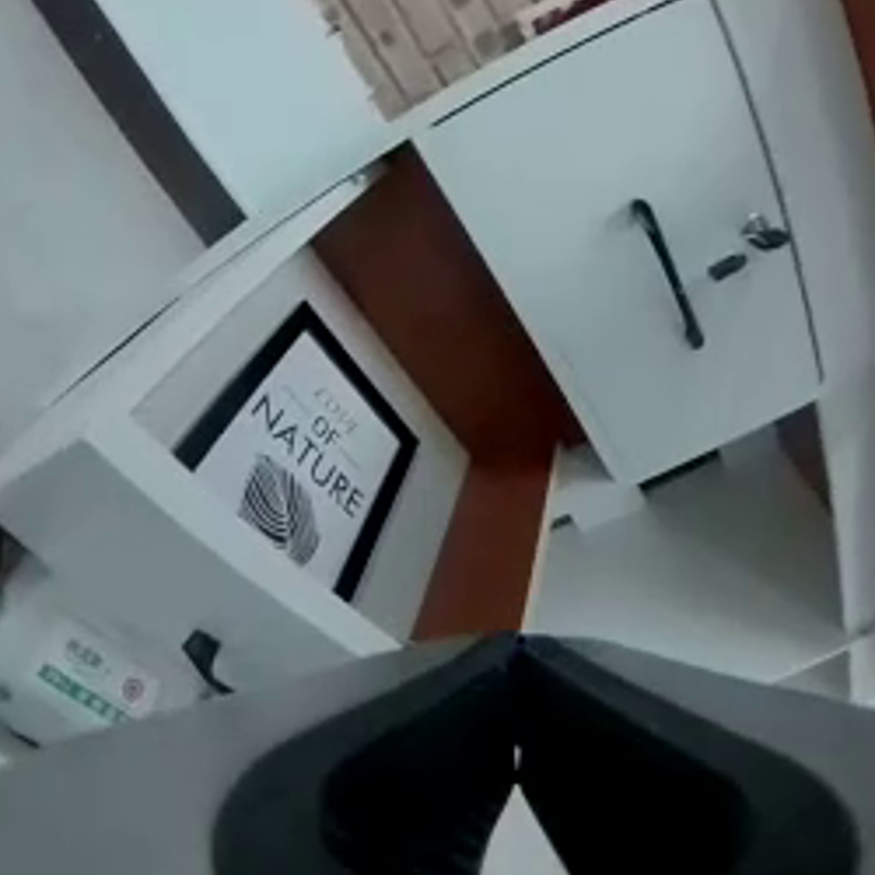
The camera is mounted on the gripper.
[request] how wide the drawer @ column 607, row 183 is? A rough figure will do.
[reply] 18 centimeters.
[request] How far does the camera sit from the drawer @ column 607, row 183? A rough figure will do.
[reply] 30 centimeters.
